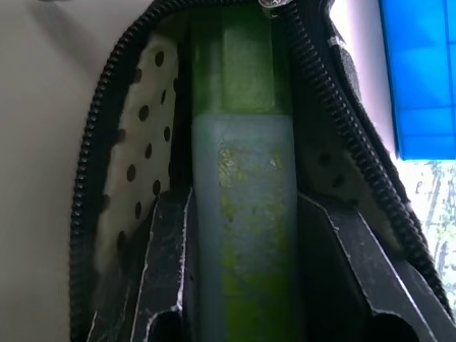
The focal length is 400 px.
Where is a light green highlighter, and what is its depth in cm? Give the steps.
Position in the image: (251, 333)
Edge pixels: (197, 205), (295, 198)
Apparent size = √((295 - 197)² + (205 - 198)²) = 98 px
Actual size ≈ 2.0 cm
Distance from the camera = focal length · actual size / apparent size = 400 · 2.0 / 98 = 8.2 cm
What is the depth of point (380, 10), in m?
0.410
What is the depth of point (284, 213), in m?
0.081
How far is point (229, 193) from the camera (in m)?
0.080
